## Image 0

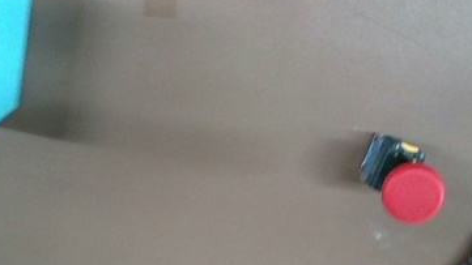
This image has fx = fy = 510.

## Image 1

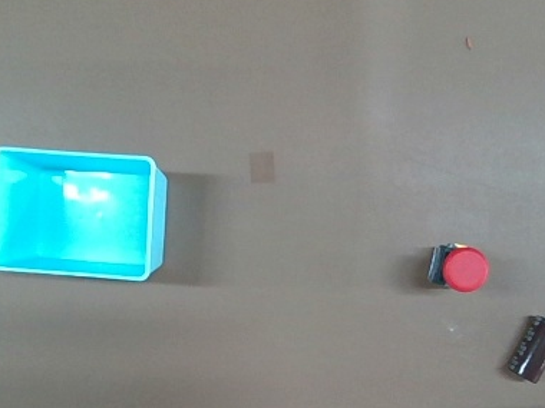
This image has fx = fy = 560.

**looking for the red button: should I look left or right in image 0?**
Right

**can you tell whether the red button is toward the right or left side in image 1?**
Right

